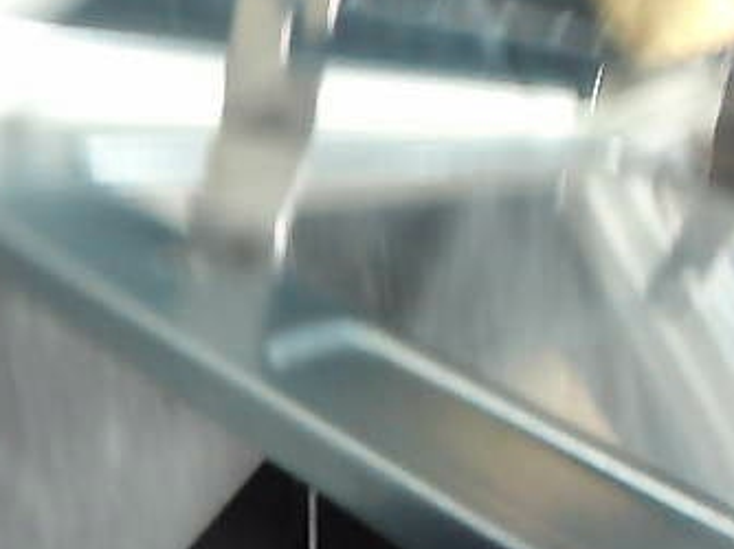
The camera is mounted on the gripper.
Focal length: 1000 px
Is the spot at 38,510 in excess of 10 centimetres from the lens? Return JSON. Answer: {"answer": true}
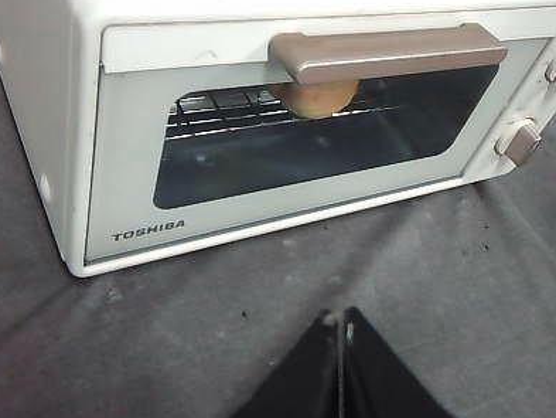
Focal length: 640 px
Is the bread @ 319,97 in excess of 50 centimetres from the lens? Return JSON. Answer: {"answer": false}
